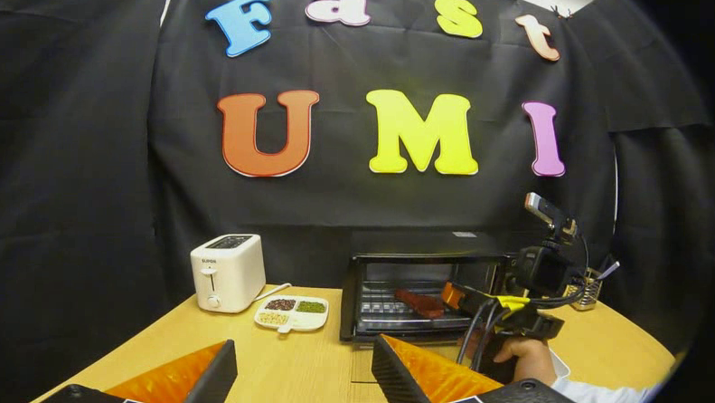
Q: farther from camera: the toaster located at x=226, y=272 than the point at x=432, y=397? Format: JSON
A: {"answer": true}
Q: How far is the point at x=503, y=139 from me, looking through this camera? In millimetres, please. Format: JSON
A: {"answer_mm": 847}
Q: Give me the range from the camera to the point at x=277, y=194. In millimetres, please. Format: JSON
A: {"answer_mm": 837}
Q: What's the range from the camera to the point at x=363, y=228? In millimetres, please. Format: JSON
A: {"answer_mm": 848}
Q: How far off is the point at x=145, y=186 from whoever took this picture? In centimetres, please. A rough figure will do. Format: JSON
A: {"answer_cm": 73}
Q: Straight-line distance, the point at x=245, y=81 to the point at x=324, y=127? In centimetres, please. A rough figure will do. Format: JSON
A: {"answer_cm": 32}
